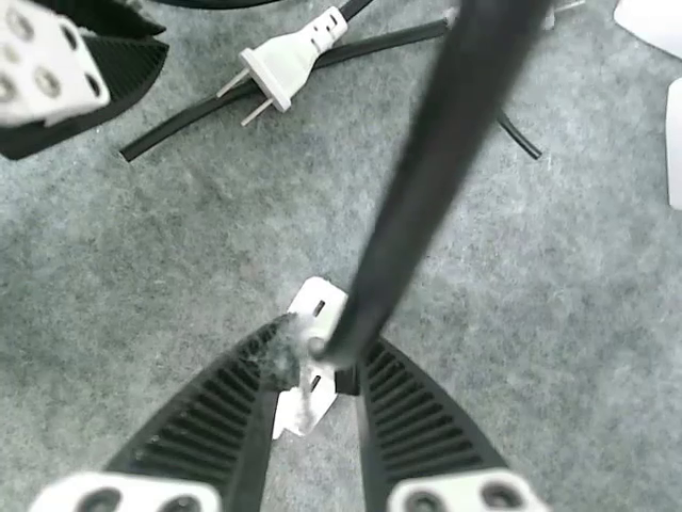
[request] Depth to the spot at pixel (x=528, y=383), please.
[reply] 0.185 m.
[request] How much is the distance from the spot at pixel (x=18, y=185) to the spot at pixel (x=309, y=432)?
[reply] 0.140 m.
[request] How far is the spot at pixel (x=18, y=185) from me, looking through this camera?
[reply] 0.176 m.
[request] please estimate depth for the spot at pixel (x=217, y=476)
[reply] 0.081 m.
[request] What is the true 3D distance from the spot at pixel (x=262, y=19) to the spot at pixel (x=195, y=43)?
[reply] 0.028 m.
[request] Does the spot at pixel (x=262, y=19) lie beyond 0.39 m of the camera?
[reply] No.
[request] i need the depth for the spot at pixel (x=485, y=270)
[reply] 0.186 m.
